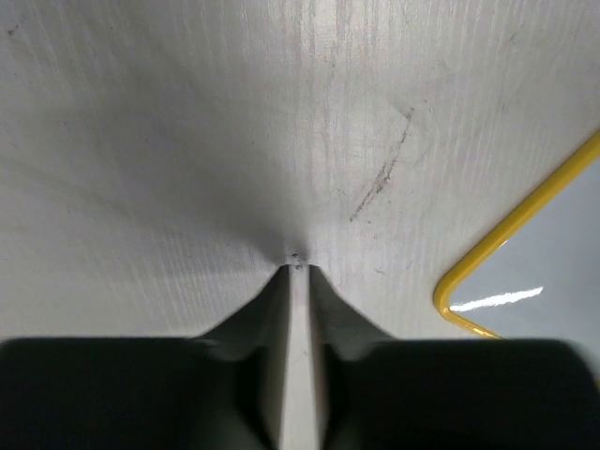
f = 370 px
distance camera the whiteboard at pixel column 558, row 258
Use inches. Round it.
Answer: 7 in.
Out of point column 82, row 39 and point column 17, row 284, which one is the farther away?
Answer: Point column 17, row 284 is further.
What's the camera's distance to point column 519, row 32 (inches)? Round it.
Answer: 5 in from the camera.
Depth reading at the scuffed tabletop at pixel column 187, row 122 (inches)? Round it.
Answer: Roughly 5 in from the viewpoint.
How far back from the lens is point column 497, row 103 (inches)? Round it.
Answer: I'd estimate 5 in.
How much distance separates the camera from point column 145, row 127 (inches)? Round it.
Answer: Close to 4 in.
